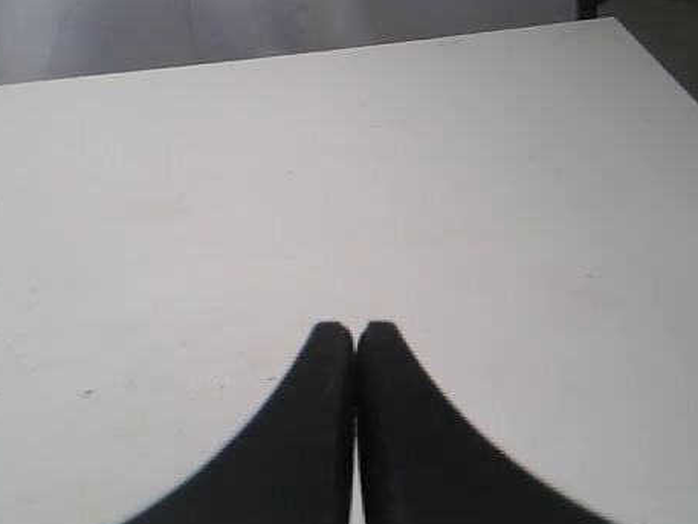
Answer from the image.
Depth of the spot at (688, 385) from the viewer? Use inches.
approx. 13.6 inches

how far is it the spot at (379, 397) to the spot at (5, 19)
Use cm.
approx. 84.1 centimeters

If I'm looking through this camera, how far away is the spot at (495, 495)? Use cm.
approx. 7.0 centimeters

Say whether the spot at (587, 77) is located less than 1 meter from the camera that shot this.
yes

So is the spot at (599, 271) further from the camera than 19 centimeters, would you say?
yes

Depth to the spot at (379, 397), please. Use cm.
approx. 9.3 centimeters

